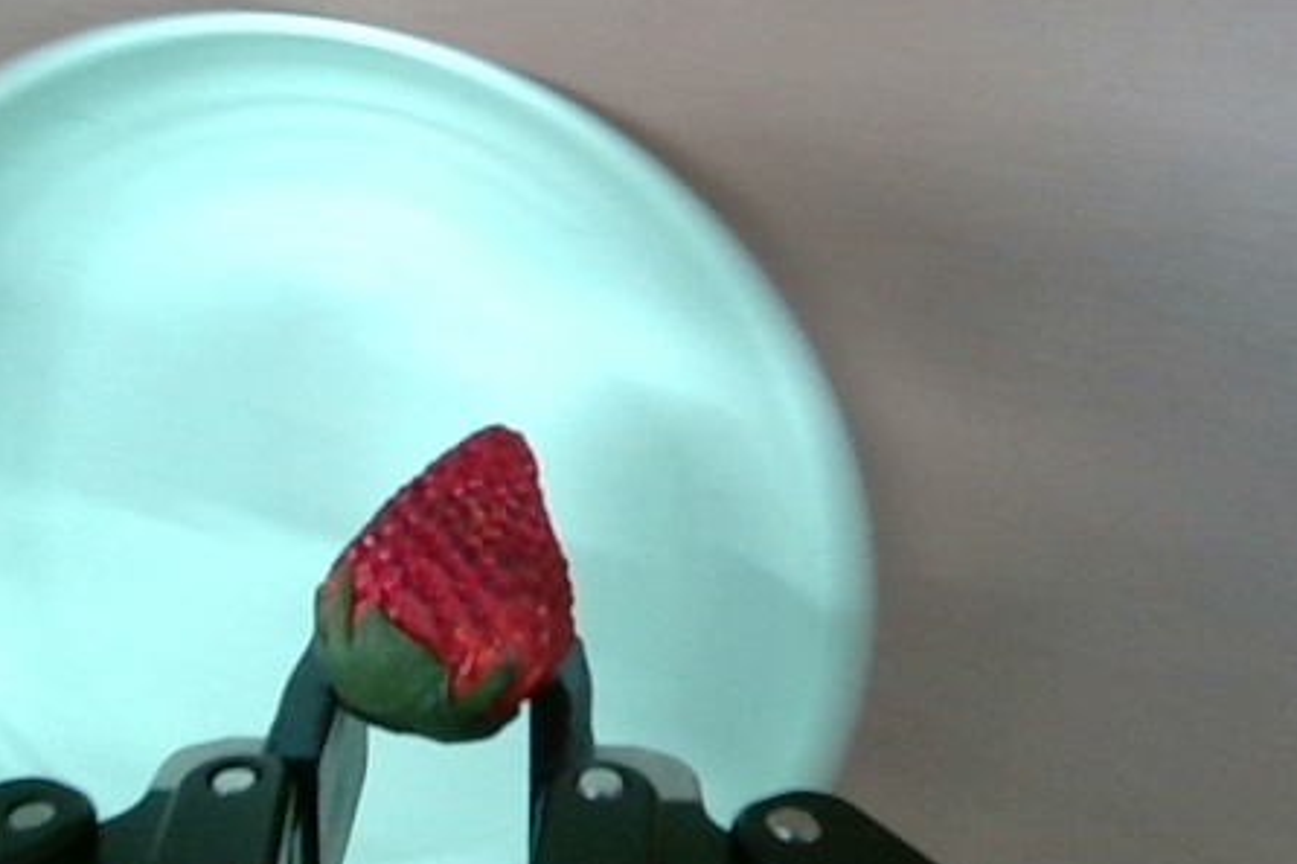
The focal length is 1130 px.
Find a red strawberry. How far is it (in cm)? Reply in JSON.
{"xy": [443, 606], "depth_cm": 12.8}
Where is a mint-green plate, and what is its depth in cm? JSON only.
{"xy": [167, 301], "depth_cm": 21.6}
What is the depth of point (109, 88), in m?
0.20
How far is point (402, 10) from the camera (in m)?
0.20
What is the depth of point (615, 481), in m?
0.21
